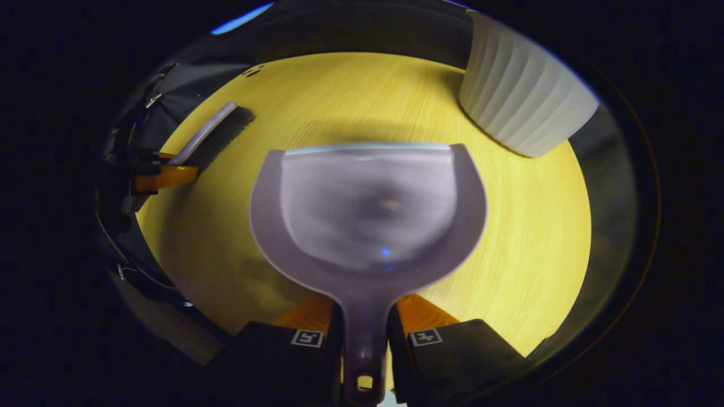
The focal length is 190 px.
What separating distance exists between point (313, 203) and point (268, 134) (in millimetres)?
158

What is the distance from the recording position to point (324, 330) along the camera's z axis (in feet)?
0.248

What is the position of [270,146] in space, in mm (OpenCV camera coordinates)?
(-128, -97, 213)

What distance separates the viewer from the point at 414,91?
0.786 ft

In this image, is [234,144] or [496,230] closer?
[496,230]

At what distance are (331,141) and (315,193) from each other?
8.5cm

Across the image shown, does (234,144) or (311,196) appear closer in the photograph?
(311,196)

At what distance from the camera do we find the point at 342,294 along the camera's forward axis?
11.3cm

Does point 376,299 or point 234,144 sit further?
point 234,144

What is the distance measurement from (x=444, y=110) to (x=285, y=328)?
33.2cm

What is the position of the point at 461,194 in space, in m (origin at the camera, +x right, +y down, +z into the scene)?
(0.094, -0.015, 0.153)

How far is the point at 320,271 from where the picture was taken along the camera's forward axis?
5.74 inches

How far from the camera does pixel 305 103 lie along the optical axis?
0.242m

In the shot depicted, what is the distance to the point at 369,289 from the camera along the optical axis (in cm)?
12.2

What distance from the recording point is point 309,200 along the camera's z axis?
17.4 cm

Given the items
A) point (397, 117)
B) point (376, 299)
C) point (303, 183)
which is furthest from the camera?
point (397, 117)

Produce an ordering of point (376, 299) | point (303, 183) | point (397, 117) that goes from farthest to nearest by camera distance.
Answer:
1. point (397, 117)
2. point (303, 183)
3. point (376, 299)

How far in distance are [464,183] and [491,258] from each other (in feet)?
0.316

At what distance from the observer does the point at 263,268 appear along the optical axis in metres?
0.159

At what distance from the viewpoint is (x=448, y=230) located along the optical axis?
6.00 inches

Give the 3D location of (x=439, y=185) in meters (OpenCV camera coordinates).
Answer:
(0.075, -0.025, 0.165)

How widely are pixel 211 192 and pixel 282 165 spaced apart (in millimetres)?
140

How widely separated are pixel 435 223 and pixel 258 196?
16.8cm
